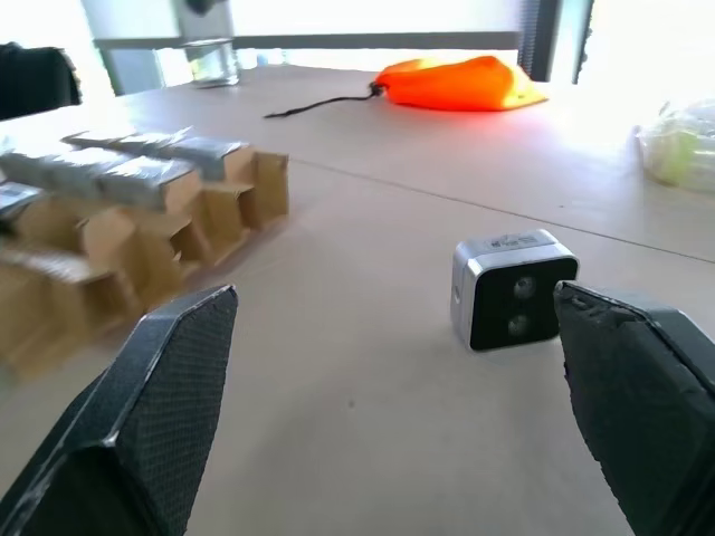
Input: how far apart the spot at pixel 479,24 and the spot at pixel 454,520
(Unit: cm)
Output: About 94.3 cm.
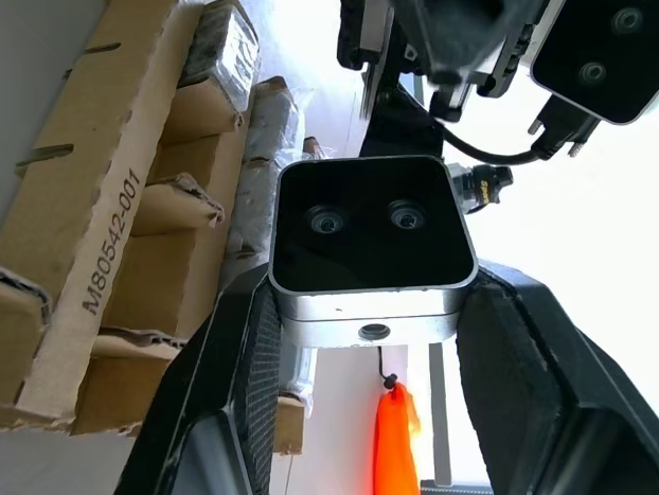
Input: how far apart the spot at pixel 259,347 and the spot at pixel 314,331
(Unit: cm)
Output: About 2.6 cm.
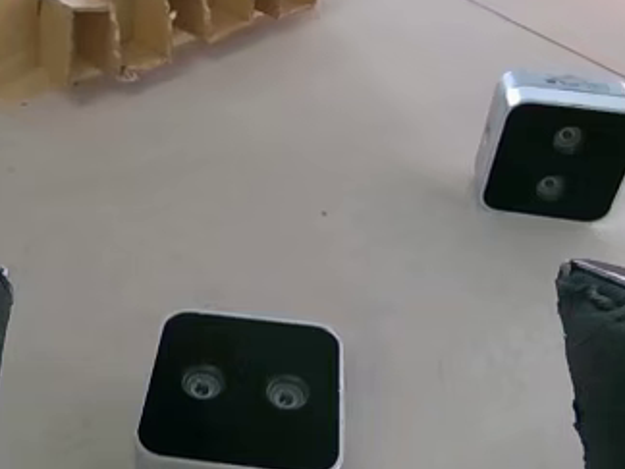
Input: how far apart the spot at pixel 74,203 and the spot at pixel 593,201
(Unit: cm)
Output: About 16.1 cm.
